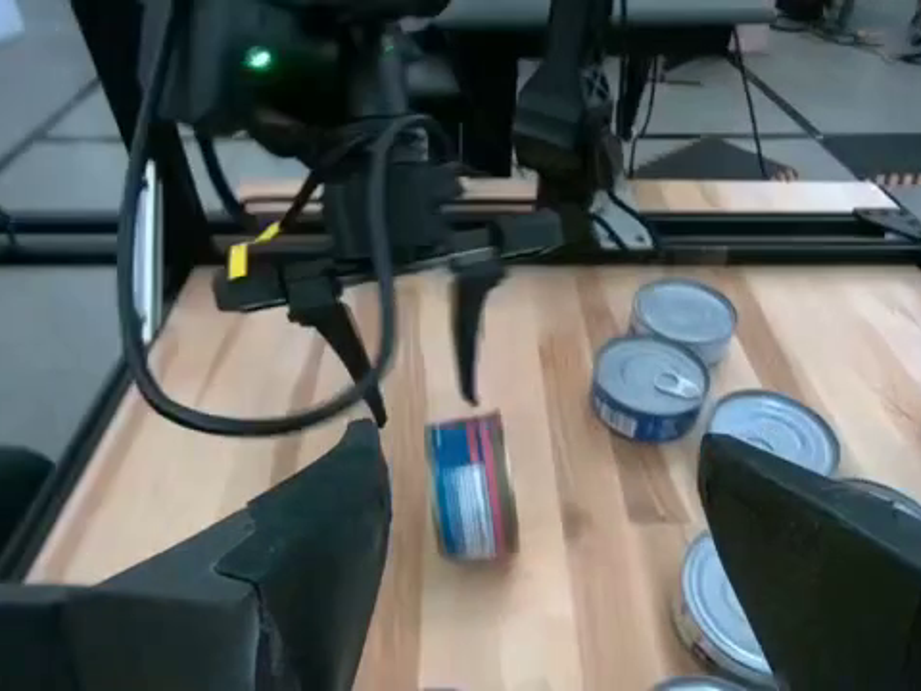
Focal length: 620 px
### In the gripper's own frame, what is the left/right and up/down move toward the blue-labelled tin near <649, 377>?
10.3 cm right; 12.6 cm down

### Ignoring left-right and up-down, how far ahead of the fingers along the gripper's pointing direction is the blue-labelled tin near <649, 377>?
32.7 cm

